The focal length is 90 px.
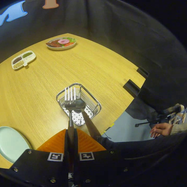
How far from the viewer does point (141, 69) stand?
1.288 ft

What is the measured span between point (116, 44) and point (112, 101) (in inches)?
23.78

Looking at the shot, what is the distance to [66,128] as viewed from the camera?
0.232 m

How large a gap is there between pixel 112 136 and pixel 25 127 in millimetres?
961

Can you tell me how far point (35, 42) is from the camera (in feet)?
1.528

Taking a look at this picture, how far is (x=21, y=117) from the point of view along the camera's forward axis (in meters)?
0.209

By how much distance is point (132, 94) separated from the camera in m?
0.313

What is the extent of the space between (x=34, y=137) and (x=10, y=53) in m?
0.704

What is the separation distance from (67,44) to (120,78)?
1.377ft

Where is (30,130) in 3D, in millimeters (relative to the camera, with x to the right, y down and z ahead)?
(-199, 145, 198)

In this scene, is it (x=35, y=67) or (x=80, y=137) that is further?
(x=35, y=67)

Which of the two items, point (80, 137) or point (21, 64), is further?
point (21, 64)

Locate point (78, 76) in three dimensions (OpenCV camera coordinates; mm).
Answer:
(-61, -82, 336)

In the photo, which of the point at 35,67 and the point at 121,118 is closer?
the point at 35,67

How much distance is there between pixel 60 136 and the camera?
0.105m

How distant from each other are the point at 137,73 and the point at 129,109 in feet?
2.600

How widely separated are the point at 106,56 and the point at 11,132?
0.609m

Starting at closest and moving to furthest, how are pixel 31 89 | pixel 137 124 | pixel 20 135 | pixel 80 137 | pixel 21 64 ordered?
pixel 80 137 → pixel 20 135 → pixel 31 89 → pixel 21 64 → pixel 137 124

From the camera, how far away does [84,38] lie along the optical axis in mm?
557

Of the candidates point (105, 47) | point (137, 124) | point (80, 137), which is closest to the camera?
point (80, 137)

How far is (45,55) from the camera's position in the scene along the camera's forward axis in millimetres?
396

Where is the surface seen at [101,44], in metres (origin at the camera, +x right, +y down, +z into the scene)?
(0.113, -0.532, 0.682)

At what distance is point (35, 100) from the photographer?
0.255m
